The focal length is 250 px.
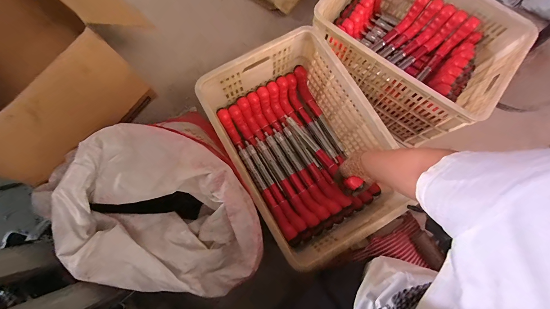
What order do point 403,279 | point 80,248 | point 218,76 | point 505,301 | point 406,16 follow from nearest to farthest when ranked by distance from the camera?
point 505,301
point 403,279
point 80,248
point 218,76
point 406,16

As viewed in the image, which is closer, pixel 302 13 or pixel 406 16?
pixel 406 16

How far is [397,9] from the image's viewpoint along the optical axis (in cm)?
87.9

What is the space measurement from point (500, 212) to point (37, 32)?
130.8 centimetres

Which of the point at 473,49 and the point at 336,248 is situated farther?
the point at 473,49

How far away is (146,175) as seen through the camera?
0.500 m

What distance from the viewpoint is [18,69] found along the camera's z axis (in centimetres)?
85.6

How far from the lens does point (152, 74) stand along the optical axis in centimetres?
94.3

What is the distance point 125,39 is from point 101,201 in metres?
0.638

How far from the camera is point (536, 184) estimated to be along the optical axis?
0.612ft

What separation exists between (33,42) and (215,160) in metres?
0.901

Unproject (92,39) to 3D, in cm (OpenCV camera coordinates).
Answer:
(-43.2, -27.1, 58.0)

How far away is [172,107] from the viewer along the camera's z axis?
0.946 m

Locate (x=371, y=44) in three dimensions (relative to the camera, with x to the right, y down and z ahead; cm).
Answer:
(32.3, -36.8, 82.5)

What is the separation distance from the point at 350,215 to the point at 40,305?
0.680m

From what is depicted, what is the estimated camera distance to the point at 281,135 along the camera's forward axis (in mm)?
806

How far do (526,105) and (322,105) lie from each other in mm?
756

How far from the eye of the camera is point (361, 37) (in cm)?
83.5

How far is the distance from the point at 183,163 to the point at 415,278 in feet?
1.436

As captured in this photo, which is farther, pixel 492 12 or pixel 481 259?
pixel 492 12

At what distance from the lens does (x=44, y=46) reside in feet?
2.945

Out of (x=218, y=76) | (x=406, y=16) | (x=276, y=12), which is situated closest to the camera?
(x=218, y=76)

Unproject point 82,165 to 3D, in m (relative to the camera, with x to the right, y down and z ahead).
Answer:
(-0.382, 0.023, 0.489)
